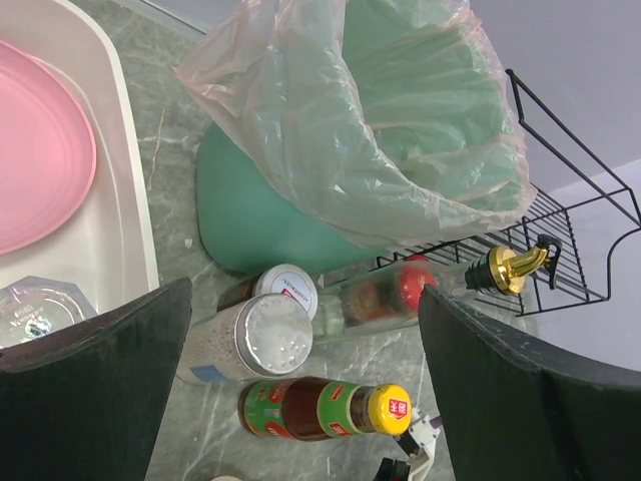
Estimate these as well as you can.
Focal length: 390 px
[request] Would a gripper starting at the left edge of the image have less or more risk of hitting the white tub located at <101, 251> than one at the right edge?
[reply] more
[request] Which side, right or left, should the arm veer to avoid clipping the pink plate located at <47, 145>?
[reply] right
